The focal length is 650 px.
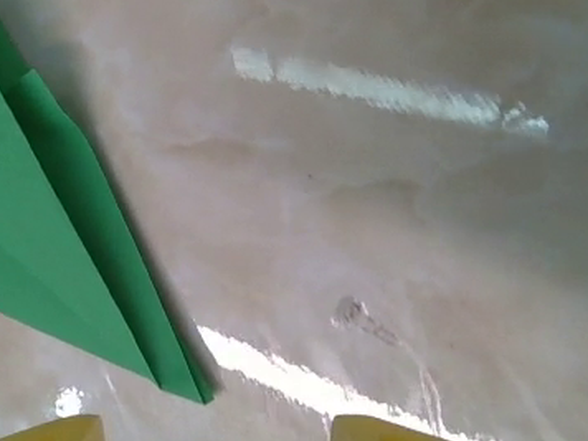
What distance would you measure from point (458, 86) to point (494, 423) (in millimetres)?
67

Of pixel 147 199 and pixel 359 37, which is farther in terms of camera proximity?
pixel 147 199

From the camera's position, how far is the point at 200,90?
0.147 meters

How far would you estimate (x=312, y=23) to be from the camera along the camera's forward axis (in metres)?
0.135

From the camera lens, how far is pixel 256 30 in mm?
140

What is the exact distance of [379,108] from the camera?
133 millimetres

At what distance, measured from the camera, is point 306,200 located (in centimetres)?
14.2

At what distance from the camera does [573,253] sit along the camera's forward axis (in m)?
0.125

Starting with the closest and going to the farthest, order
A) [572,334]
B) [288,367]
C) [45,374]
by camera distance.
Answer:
1. [572,334]
2. [288,367]
3. [45,374]

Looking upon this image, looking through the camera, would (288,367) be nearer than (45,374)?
Yes

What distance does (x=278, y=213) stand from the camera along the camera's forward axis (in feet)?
0.478

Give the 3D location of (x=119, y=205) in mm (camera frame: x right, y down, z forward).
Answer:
(-44, -4, 162)

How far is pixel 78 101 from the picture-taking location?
6.33 inches

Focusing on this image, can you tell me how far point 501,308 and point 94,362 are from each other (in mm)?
106

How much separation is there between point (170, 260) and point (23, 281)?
4.9 centimetres

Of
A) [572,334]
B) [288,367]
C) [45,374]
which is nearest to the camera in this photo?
[572,334]

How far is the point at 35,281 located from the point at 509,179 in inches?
4.85

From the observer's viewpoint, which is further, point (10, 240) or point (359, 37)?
point (10, 240)

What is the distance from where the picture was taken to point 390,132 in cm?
13.3

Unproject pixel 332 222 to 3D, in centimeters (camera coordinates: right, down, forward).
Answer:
(0.8, 0.0, 14.1)

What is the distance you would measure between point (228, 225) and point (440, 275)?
0.048 meters

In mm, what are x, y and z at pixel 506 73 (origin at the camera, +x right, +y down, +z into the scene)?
(39, -27, 123)

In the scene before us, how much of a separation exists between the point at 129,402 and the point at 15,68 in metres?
0.095
